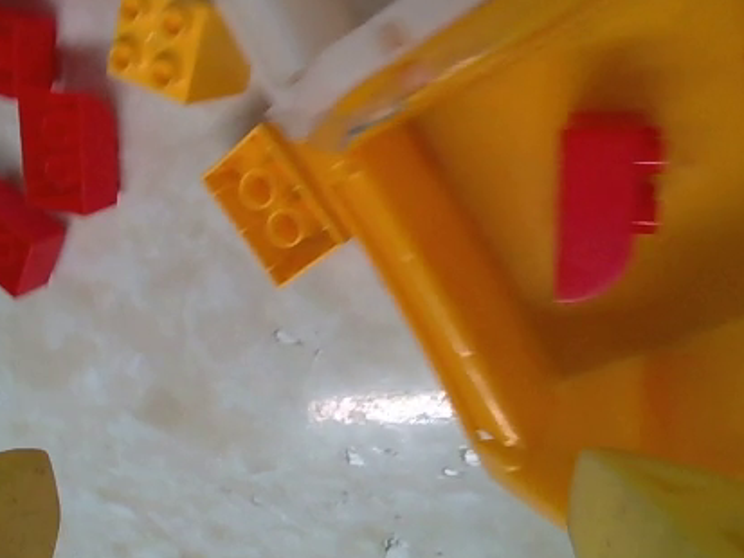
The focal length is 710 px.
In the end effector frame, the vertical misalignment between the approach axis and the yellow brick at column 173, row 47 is 0.024 meters up.
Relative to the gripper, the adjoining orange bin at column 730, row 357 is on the right.
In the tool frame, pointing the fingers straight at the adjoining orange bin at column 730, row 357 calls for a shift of 0.115 meters to the right and 0.046 meters down.
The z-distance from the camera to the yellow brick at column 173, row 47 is 0.219 meters.
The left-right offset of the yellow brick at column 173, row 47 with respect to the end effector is 0.042 meters to the left.
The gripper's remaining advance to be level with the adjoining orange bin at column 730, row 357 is 0.087 meters.
